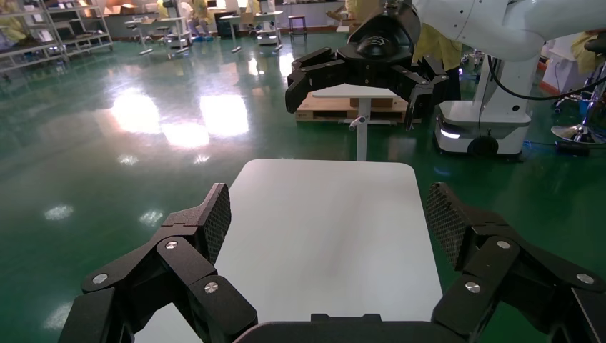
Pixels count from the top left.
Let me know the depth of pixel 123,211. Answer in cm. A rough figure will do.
207 centimetres.
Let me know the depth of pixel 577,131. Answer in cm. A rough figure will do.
223 centimetres.
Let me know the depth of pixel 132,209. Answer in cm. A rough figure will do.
208 centimetres.
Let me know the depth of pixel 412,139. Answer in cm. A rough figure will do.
248 centimetres.
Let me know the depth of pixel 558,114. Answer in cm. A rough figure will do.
280 centimetres.
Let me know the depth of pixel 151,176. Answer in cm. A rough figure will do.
239 centimetres.
